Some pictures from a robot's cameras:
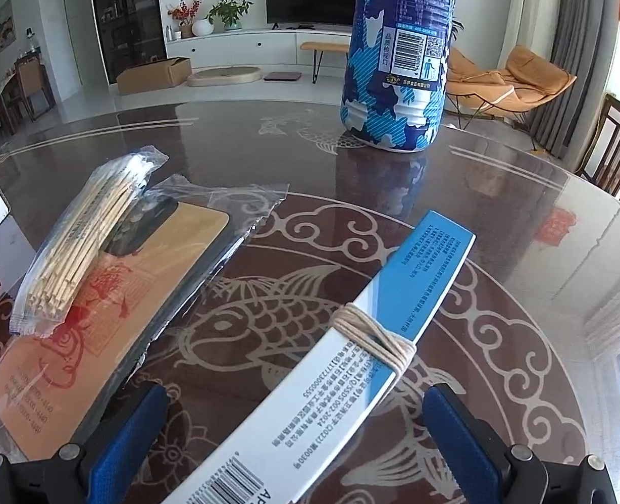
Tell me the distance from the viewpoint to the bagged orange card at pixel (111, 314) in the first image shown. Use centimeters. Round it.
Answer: 12 cm.
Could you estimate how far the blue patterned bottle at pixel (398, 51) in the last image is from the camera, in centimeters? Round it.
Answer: 18 cm.
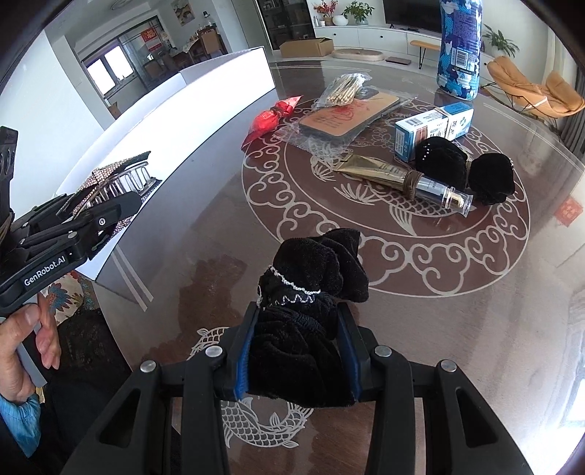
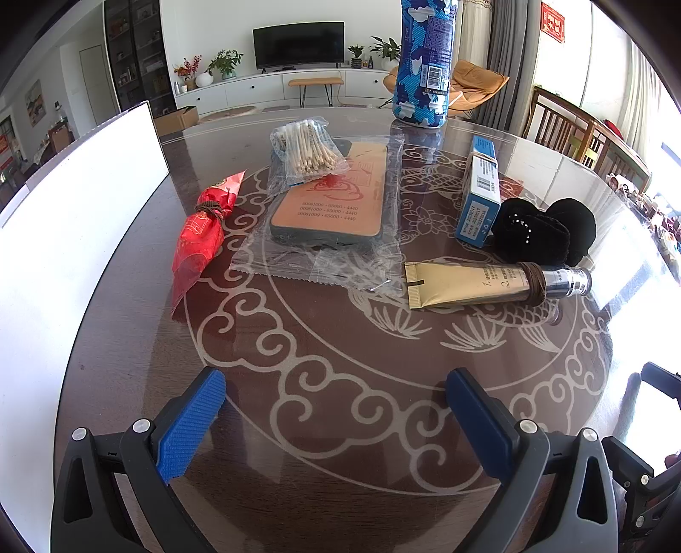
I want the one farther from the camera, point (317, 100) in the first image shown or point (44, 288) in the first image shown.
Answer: Point (317, 100) in the first image shown.
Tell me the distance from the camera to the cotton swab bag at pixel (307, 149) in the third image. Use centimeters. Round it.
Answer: 20 cm.
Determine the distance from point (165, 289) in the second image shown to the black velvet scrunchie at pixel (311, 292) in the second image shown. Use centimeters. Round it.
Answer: 16 cm.
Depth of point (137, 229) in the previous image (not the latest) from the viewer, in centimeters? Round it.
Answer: 25 cm.
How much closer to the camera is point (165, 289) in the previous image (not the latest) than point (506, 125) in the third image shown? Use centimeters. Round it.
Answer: 144 cm.
